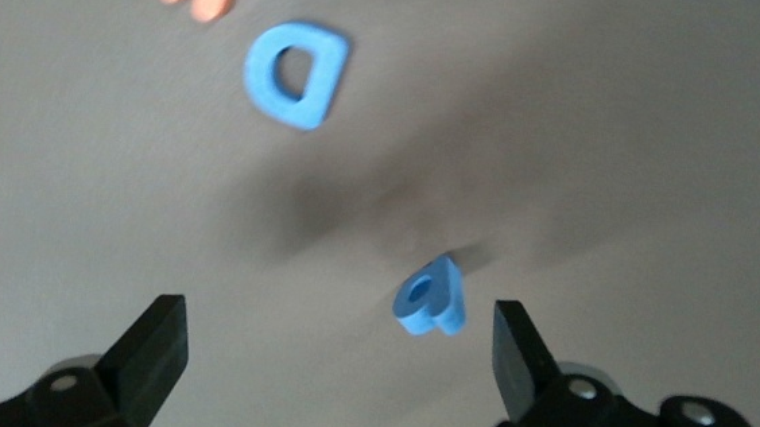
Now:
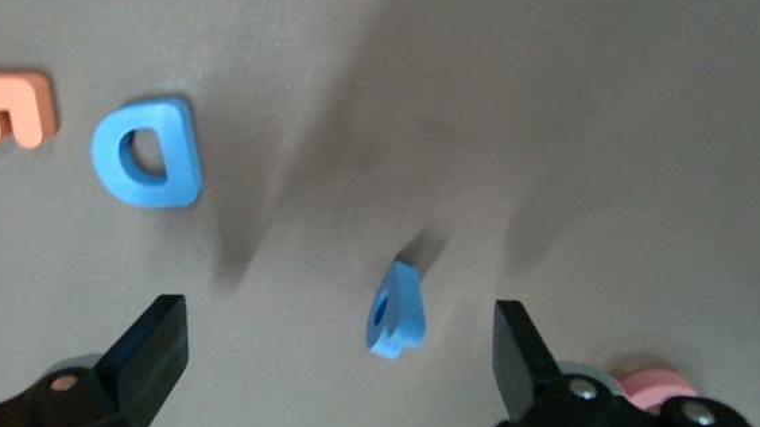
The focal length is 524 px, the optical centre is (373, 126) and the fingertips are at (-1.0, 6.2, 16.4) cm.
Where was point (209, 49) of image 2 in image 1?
[385, 8]
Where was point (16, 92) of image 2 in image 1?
out of view
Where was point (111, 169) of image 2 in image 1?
[258, 69]
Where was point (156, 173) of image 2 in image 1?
[294, 91]
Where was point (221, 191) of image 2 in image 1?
[332, 135]
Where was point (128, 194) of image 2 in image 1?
[259, 98]
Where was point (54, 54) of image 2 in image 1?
out of view
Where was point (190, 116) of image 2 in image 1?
[346, 59]
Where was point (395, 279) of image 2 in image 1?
[444, 269]
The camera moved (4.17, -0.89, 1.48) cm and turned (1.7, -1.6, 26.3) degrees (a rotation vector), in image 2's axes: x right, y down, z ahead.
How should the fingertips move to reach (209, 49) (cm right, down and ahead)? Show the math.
In image 1: (385, 8)
Lens distortion: small
Without the rotation = (385, 8) rotated by (-1.7, 1.6, -26.3) degrees = (349, 27)
Shift in x = 349 - 209 = 140 px
Pixels from centre = 349 - 373 = -24 px
Depth = (focal length * move right - pixels from centre * move ahead) / shift = (524 * 4.17 - (-24) * 1.48) / 140 = (2185.08 - (-35.52)) / 140 = 2220.6 / 140 = 15.9 cm
Right of the camera = (x - centre x) * depth / focal length = (209 - 373) * 15.9 / 524 = -5.0 cm
Down from the camera = (y - centre y) * depth / focal length = (49 - 126) * 15.9 / 524 = -2.3 cm
From the fingertips = (right, down, depth) - fingertips = (-5.0, -2.3, 15.9) - (-1.0, 6.2, 16.4) = (-4.0, -8.5, -0.5) cm
If I closed now, would that point be between the fingertips? no
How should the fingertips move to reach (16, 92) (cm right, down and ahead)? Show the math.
In image 1: out of view, so can't triangulate
Estimated depth: about 14.5 cm
Right of the camera = (x - centre x) * depth / focal length = (16 - 373) * 14.5 / 524 = -9.9 cm
Down from the camera = (y - centre y) * depth / focal length = (92 - 126) * 14.5 / 524 = -0.9 cm
From the fingertips = (right, down, depth) - fingertips = (-9.9, -0.9, 14.5) - (-1.0, 6.2, 16.4) = (-8.9, -7.1, -1.9) cm
If I closed now, would that point be between the fingertips? no
